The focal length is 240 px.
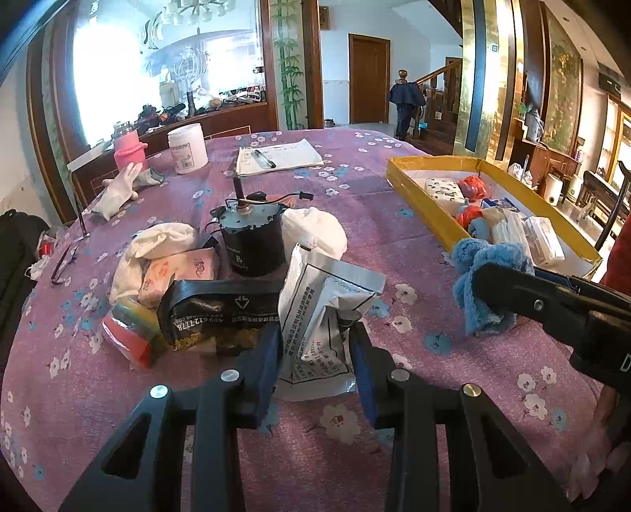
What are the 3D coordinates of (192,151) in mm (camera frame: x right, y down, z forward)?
(-279, -262, 456)

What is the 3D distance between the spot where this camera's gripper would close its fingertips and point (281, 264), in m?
0.116

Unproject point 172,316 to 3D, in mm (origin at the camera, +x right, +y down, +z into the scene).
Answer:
(-89, 32, 130)

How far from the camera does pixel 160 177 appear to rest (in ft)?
1.491

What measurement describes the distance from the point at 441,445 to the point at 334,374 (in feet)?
0.298

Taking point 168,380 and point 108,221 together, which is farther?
point 108,221

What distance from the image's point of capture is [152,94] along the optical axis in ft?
2.849

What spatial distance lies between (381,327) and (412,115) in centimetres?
338.4

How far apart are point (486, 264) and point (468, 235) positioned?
0.387 feet

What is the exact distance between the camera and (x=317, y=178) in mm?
399

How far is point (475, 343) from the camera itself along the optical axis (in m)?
0.157

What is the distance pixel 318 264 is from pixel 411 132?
3.647 metres

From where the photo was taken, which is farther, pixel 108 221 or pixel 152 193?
pixel 152 193

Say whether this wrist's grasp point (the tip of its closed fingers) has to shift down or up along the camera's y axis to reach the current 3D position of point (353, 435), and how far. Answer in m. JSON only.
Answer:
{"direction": "down", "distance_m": 0.068}

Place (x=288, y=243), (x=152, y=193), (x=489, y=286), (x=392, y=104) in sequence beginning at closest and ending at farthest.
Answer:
1. (x=489, y=286)
2. (x=288, y=243)
3. (x=152, y=193)
4. (x=392, y=104)

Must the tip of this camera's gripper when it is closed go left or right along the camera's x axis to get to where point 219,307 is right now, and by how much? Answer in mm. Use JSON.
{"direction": "left", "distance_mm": 62}

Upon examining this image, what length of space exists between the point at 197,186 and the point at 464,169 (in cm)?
52.1

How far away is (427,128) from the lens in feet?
9.179

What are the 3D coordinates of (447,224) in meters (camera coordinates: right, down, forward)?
(0.141, -0.045, 0.229)

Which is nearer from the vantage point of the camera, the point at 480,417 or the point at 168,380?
the point at 480,417

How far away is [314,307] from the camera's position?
0.112 m

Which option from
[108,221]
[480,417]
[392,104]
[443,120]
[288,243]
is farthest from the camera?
[392,104]

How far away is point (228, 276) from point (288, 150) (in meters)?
0.412

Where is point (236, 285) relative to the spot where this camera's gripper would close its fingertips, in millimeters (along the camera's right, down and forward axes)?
(-52, -22, 23)

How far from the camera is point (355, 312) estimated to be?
0.364ft

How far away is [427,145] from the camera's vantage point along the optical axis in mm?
2650

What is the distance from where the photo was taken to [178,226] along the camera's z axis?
203 millimetres
